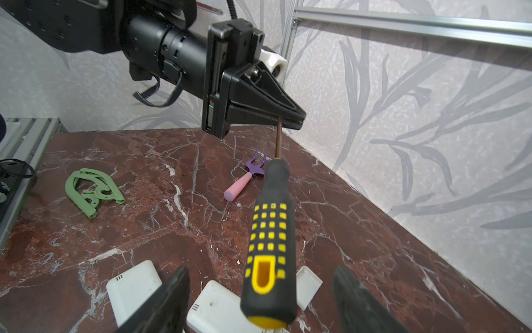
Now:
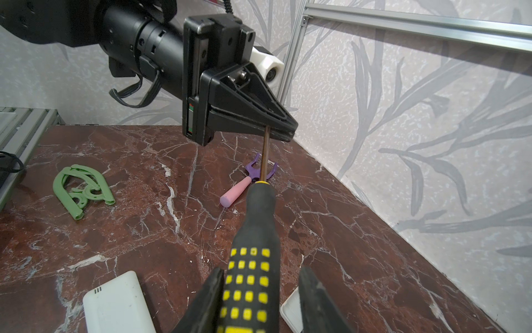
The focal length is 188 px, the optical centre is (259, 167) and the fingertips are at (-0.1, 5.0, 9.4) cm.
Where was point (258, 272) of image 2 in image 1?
[277, 219]
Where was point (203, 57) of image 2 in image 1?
[223, 58]
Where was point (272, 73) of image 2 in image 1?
[277, 70]
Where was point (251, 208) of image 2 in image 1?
[269, 177]
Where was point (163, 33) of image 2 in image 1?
[184, 38]
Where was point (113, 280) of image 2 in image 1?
[131, 269]
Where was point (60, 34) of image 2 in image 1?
[92, 42]
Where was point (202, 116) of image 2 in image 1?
[222, 111]
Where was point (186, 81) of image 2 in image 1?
[208, 80]
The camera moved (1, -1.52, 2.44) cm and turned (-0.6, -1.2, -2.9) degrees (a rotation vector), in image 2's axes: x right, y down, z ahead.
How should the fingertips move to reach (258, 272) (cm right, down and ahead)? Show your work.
In image 1: (277, 219)
Lens distortion: small
Without the rotation = (277, 219) rotated by (0.6, 1.2, 2.9) degrees = (278, 218)
Parallax in y = 218 - 272 = -54 px
Pixels from centre = 218 - 167 = 51 px
Depth = (focal length * move down - pixels from centre * move ahead) / parallax = (188 * (-1.52) - 51 * 2.44) / (-54) = (-285.76 - 124.44) / (-54) = -410.2 / (-54) = 7.6 cm
Right of the camera: about 0.0 cm
Down from the camera: about 4.0 cm
Offset = (right, down, depth) - fingertips = (0.0, 4.0, 7.6) - (-0.1, 5.0, 9.4) = (0.1, -1.0, -1.8) cm
If I closed now, would that point be between the fingertips? maybe
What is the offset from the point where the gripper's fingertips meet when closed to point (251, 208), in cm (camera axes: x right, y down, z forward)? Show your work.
In image 1: (269, 177)
Lens distortion: small
Without the rotation = (269, 177) rotated by (0.6, 1.2, 2.9) degrees = (272, 176)
Parallax in y = 176 - 208 = -32 px
Pixels from centre = 176 - 167 = 9 px
Depth = (focal length * move down - pixels from centre * move ahead) / parallax = (188 * (-1.52) - 9 * 2.44) / (-32) = (-285.76 - 21.96) / (-32) = -307.72 / (-32) = 9.6 cm
Right of the camera = (x - centre x) * depth / focal length = (251 - 259) * 9.6 / 188 = -0.4 cm
Down from the camera = (y - centre y) * depth / focal length = (208 - 167) * 9.6 / 188 = 2.1 cm
Offset = (right, down, depth) - fingertips = (-0.4, 2.1, 9.6) - (-0.1, 5.0, 9.4) = (-0.3, -2.9, 0.2) cm
If I closed now, would that point be between the fingertips? no
